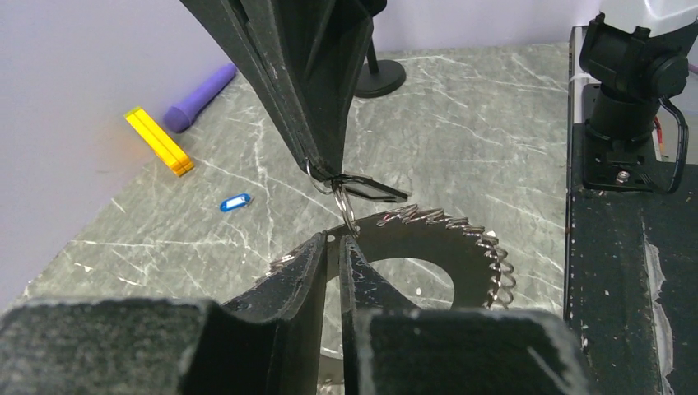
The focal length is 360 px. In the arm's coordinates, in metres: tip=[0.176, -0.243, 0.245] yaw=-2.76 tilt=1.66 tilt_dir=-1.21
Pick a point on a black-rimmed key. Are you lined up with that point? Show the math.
Black-rimmed key: pixel (366, 188)
Where the gripper would land if lowered straight down: below the picture
Error right in the picture ≈ 0.017 m
Error up in the picture ≈ 0.018 m
Picture right, in the arm's axes = (cos(yaw), sin(yaw)) = (cos(-2.76), sin(-2.76)) = (-0.928, -0.372)
Picture up, in the arm's axes = (-sin(yaw), cos(yaw)) = (0.372, -0.928)
Move = error right × picture right + error up × picture up = 0.017 × (-0.928, -0.372) + 0.018 × (0.372, -0.928) = (-0.009, -0.023) m
New position = tip + move = (0.176, -0.243) + (-0.009, -0.023) = (0.167, -0.266) m
Distance to move = √((-0.009)² + (-0.023)²) = 0.025 m
Lined up (within 0.02 m)? 0.025 ≥ 0.02, so no
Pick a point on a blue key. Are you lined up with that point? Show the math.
Blue key: pixel (236, 202)
Where the gripper would land if lowered straight down: below the picture
Error right in the picture ≈ -0.229 m
Error up in the picture ≈ 0.278 m
Picture right, in the arm's axes = (cos(yaw), sin(yaw)) = (cos(-2.76), sin(-2.76)) = (-0.928, -0.372)
Picture up, in the arm's axes = (-sin(yaw), cos(yaw)) = (0.372, -0.928)
Move = error right × picture right + error up × picture up = -0.229 × (-0.928, -0.372) + 0.278 × (0.372, -0.928) = (0.316, -0.173) m
New position = tip + move = (0.176, -0.243) + (0.316, -0.173) = (0.492, -0.416) m
Distance to move = √(0.316² + (-0.173)²) = 0.360 m
Lined up (within 0.02 m)? 0.360 ≥ 0.02, so no
